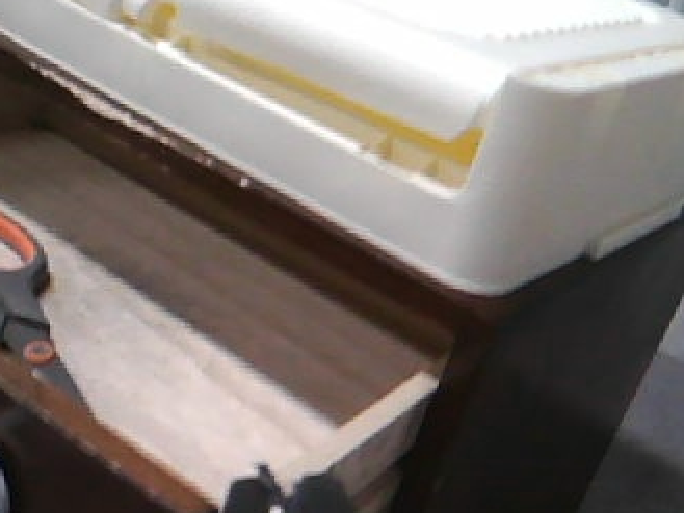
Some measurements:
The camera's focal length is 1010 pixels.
Query: What is the true 3D distance from point (572,75) to point (414,314), in meters?
Result: 0.089 meters.
Query: Can you tell me whether point (265,366) or point (406,327) is closer to the camera?
Result: Point (406,327).
Query: distance from camera to point (458,198), in meters?
Result: 0.317 meters.
